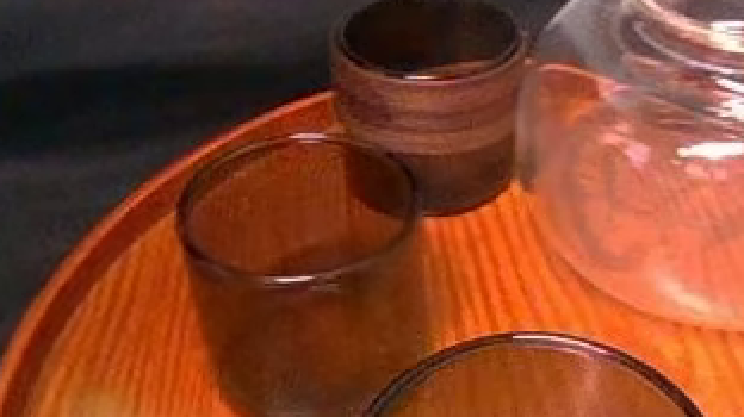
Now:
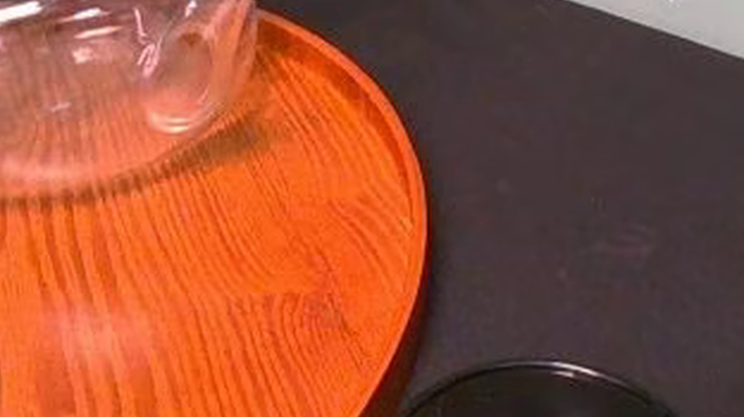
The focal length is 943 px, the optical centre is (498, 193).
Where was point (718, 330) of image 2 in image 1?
out of view
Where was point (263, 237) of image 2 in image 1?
out of view
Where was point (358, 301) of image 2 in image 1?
out of view
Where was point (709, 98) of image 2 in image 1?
out of view
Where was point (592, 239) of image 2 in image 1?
out of view
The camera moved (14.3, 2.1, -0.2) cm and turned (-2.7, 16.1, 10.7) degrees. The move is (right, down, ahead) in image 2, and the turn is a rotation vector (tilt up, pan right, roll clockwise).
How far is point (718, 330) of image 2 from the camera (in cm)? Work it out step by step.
Match in image 1: out of view, so can't triangulate
Depth by eye: about 28.1 cm
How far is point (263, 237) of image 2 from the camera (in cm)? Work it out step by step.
Match in image 1: out of view, so can't triangulate
Depth by eye: about 30.3 cm
